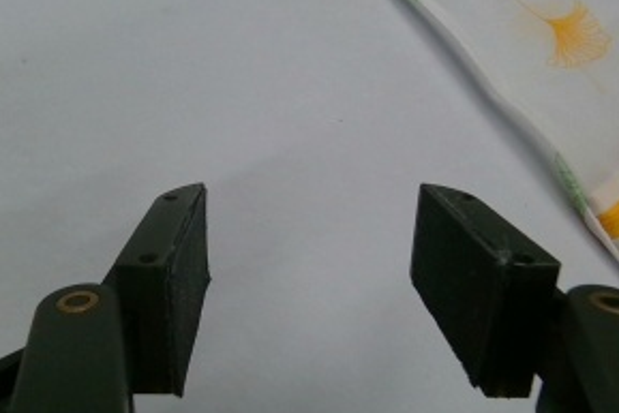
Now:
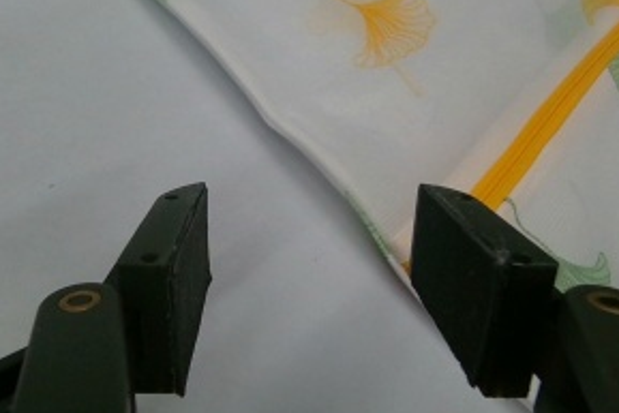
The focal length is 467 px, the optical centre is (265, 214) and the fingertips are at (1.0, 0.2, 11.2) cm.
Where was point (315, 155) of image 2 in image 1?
[527, 124]
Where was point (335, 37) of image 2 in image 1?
[531, 42]
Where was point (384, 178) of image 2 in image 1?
[580, 147]
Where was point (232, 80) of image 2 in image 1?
[462, 63]
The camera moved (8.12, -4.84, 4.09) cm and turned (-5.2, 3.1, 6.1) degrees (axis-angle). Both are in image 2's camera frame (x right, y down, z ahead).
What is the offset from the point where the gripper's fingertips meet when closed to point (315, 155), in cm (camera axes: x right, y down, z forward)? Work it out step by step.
Match in image 1: (527, 124)
Lens distortion: small
Corrected for the turn = (527, 124) rotated by (5.2, -3.1, -6.1) degrees = (487, 56)
Parallax in x = 487 - 315 = 172 px
Pixels from centre = 487 - 265 = 222 px
Depth = (focal length * move right - pixels from centre * move ahead) / parallax = (467 * 8.12 - 222 * 4.09) / 172 = (3792.04 - 907.98) / 172 = 2884.06 / 172 = 16.8 cm
Right of the camera = (x - centre x) * depth / focal length = (315 - 265) * 16.8 / 467 = 1.8 cm
Down from the camera = (y - centre y) * depth / focal length = (155 - 214) * 16.8 / 467 = -2.1 cm
From the fingertips = (right, down, depth) - fingertips = (1.8, -2.1, 16.8) - (1.0, 0.2, 11.2) = (0.8, -2.3, 5.6) cm
Between the fingers? no
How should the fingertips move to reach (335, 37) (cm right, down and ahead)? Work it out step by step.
Match in image 1: (531, 42)
Lens distortion: small
Corrected for the turn = (531, 42) rotated by (5.2, -3.1, -6.1) degrees = (487, -29)
Parallax in x = 487 - 335 = 152 px
Pixels from centre = 487 - 265 = 222 px
Depth = (focal length * move right - pixels from centre * move ahead) / parallax = (467 * 8.12 - 222 * 4.09) / 152 = (3792.04 - 907.98) / 152 = 2884.06 / 152 = 19.0 cm
Right of the camera = (x - centre x) * depth / focal length = (335 - 265) * 19.0 / 467 = 2.8 cm
Down from the camera = (y - centre y) * depth / focal length = (37 - 214) * 19.0 / 467 = -7.2 cm
From the fingertips = (right, down, depth) - fingertips = (2.8, -7.2, 19.0) - (1.0, 0.2, 11.2) = (1.8, -7.4, 7.8) cm
Between the fingers? no
